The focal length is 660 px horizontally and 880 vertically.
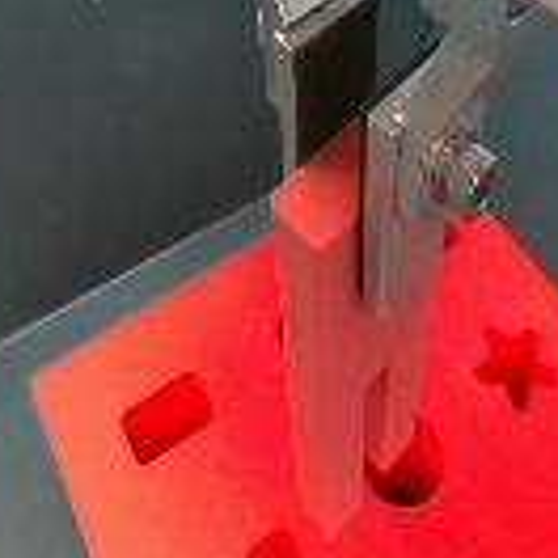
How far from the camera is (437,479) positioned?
278 millimetres

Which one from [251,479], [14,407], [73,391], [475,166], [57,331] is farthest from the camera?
[57,331]

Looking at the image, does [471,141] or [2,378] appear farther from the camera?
[2,378]

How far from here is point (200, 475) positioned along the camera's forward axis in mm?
269

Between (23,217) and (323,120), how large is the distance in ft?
0.856

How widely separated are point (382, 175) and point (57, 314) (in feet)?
0.984

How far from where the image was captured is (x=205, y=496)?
26.3 centimetres

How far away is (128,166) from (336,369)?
0.826 feet

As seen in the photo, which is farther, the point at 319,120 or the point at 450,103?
the point at 319,120

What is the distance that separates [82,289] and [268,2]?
0.283 m

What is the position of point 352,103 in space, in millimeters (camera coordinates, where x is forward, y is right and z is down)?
(149, 17, -29)

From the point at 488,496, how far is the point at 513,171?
0.189 m

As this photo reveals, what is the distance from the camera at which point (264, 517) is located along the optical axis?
0.257 metres

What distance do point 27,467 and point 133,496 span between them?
0.310ft

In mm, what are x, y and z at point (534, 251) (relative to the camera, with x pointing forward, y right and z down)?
(381, 151, -12)

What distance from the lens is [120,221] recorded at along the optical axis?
1.281ft

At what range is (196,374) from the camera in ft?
0.971

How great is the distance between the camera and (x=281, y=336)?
0.307 meters

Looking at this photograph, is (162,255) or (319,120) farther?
(162,255)

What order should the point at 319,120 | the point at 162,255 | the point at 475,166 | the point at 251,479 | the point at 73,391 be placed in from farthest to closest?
the point at 162,255 → the point at 73,391 → the point at 251,479 → the point at 319,120 → the point at 475,166

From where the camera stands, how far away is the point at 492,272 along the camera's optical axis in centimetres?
32.1

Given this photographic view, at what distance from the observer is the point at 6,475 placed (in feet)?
1.081

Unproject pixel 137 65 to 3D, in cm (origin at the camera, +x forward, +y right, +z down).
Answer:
(36.7, -7.4, -8.4)
